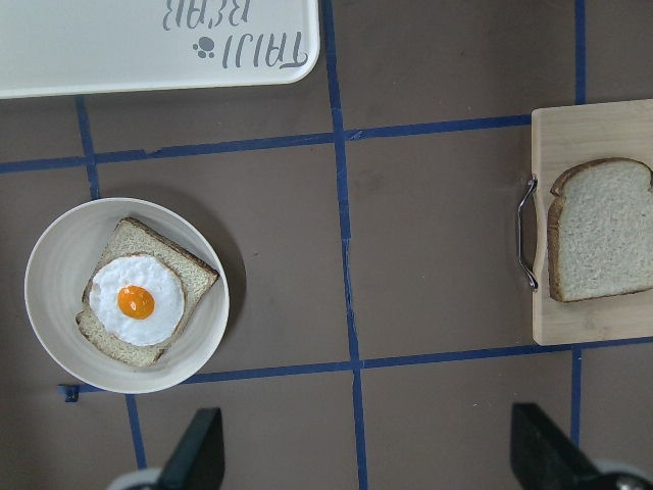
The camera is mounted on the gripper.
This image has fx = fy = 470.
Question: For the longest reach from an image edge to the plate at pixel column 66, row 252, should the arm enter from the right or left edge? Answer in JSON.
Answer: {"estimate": "right"}

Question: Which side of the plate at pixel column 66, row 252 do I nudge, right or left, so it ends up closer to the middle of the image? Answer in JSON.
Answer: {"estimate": "left"}

